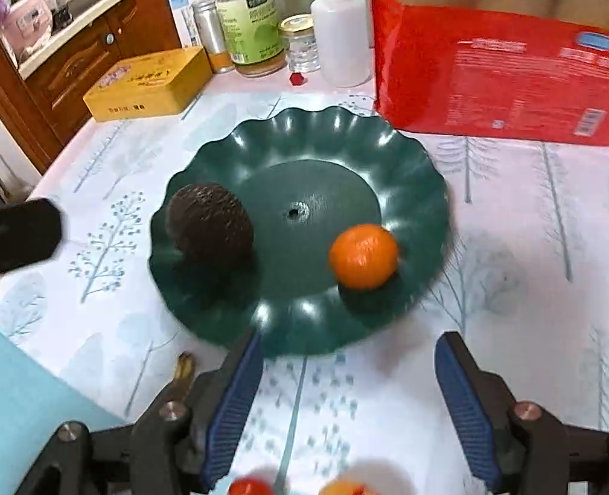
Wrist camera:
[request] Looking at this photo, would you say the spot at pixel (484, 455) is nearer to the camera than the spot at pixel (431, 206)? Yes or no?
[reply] yes
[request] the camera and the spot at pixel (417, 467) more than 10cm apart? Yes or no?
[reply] yes
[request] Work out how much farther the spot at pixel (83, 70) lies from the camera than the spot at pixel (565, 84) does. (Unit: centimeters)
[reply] 84.9cm
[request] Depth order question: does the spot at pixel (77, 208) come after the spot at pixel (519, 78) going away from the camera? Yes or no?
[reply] yes
